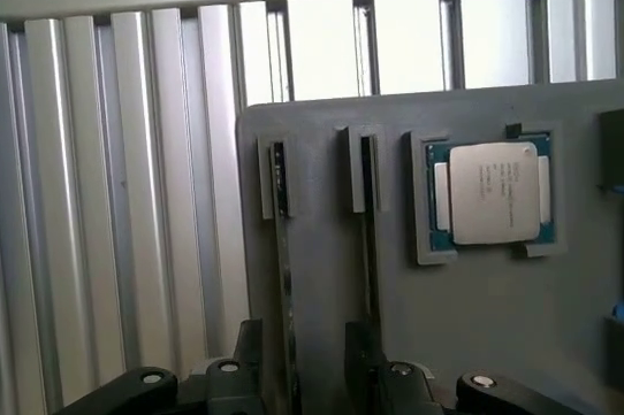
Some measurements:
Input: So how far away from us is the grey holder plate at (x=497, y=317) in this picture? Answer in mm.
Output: Looking through the camera, the grey holder plate at (x=497, y=317) is about 205mm away.
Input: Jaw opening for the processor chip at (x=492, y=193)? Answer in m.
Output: The processor chip at (x=492, y=193) measures 0.037m across.
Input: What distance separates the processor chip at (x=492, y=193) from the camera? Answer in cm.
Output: Measured from the camera, the processor chip at (x=492, y=193) is 18.8cm away.
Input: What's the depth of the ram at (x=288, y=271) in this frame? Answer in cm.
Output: Relative to the camera, the ram at (x=288, y=271) sits at a depth of 20.3cm.
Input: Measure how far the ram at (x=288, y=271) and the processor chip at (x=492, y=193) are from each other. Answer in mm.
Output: The vector from the ram at (x=288, y=271) to the processor chip at (x=492, y=193) has a length of 92mm.
